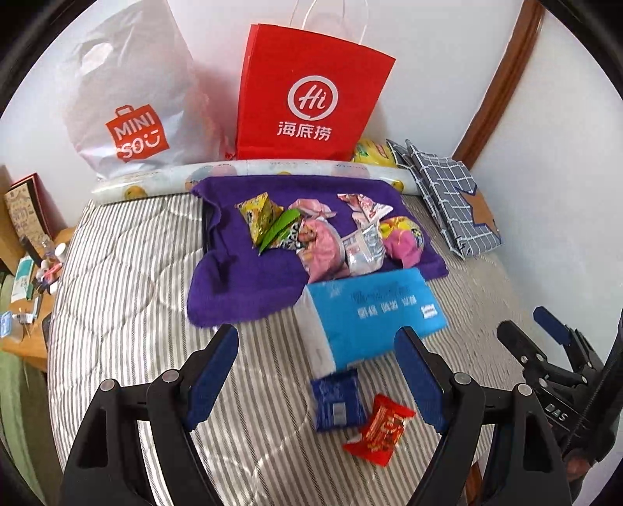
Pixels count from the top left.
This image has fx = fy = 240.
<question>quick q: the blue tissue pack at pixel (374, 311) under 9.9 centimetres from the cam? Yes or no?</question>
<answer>no</answer>
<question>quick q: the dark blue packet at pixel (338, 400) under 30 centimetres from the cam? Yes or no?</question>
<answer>yes</answer>
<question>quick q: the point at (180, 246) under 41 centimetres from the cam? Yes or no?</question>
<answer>yes</answer>
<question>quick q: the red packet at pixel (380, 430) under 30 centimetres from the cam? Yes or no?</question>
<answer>yes</answer>
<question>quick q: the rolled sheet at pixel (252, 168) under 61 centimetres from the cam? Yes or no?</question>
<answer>yes</answer>
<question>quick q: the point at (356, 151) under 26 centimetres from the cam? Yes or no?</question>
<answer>no</answer>
